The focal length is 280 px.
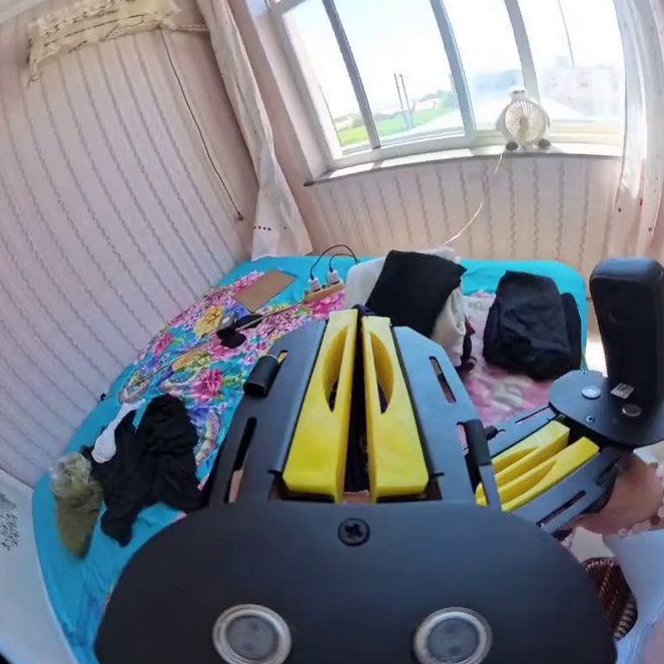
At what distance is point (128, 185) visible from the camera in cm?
139.9

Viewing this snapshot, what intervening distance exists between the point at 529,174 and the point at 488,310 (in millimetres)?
916

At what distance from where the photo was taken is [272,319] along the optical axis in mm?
1326

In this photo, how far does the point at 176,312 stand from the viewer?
6.061ft

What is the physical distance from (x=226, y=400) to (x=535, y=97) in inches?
81.23

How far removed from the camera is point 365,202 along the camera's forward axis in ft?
5.940

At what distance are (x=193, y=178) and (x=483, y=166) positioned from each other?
1.876 metres

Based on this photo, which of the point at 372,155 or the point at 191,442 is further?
the point at 372,155

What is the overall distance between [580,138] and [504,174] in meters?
0.496

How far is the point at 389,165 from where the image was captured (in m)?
1.529

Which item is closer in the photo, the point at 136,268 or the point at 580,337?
the point at 580,337

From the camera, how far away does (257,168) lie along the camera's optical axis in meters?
1.851

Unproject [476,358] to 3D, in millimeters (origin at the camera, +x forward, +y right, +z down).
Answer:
(744, 412, 80)

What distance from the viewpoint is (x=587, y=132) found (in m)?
0.829

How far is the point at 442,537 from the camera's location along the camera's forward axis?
4.7 centimetres

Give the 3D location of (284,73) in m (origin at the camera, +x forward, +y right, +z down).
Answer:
(1.483, -0.399, -1.813)

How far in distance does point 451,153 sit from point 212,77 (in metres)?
1.873

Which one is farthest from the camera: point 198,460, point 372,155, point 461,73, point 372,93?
point 372,155

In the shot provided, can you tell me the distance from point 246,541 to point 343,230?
219.1cm

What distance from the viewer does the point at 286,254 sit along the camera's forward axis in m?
2.137

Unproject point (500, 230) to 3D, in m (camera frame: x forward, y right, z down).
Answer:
(1.381, 0.968, -0.582)

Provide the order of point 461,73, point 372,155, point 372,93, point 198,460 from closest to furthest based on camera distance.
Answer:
point 198,460
point 461,73
point 372,93
point 372,155

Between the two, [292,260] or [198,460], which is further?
[292,260]
